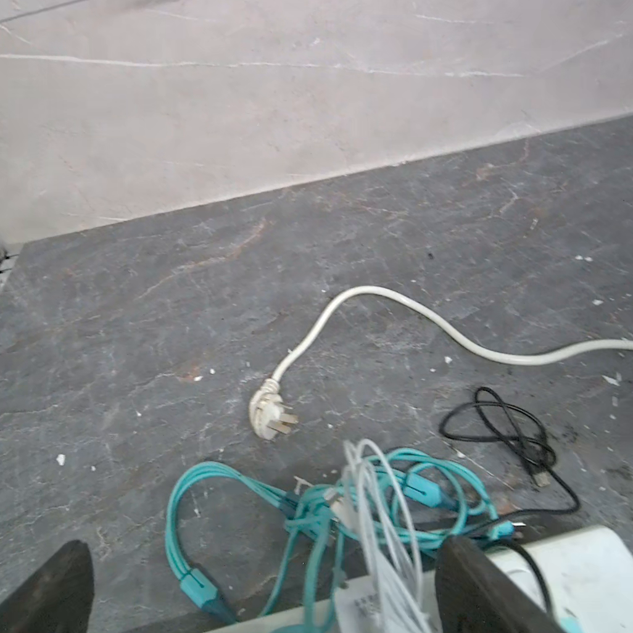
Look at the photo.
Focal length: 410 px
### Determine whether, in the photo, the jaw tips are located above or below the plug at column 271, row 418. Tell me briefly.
The jaw tips appear below the plug at column 271, row 418 in the photo.

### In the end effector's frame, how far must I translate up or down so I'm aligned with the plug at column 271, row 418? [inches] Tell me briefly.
Go 4.4 in down.

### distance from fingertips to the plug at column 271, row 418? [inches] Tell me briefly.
Estimated at 8.8 in.

